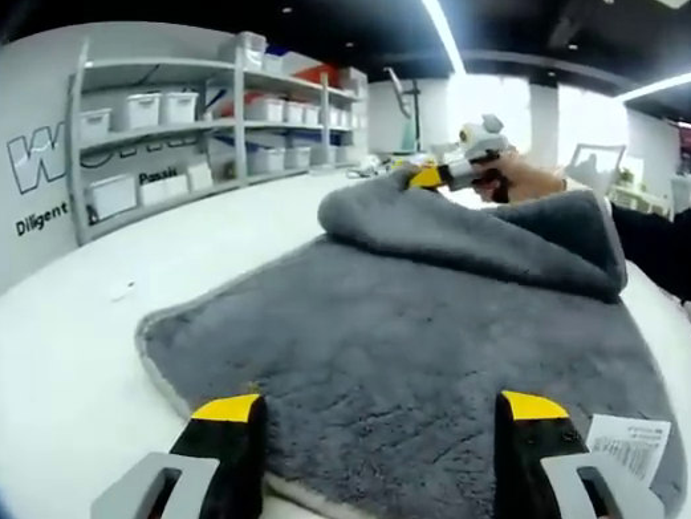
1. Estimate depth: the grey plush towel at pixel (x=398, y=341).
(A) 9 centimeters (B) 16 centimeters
B
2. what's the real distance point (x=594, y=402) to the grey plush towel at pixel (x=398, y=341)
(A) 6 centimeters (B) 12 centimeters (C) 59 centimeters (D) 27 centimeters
B
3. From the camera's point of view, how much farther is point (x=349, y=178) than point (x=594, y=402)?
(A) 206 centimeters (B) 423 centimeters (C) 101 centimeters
C
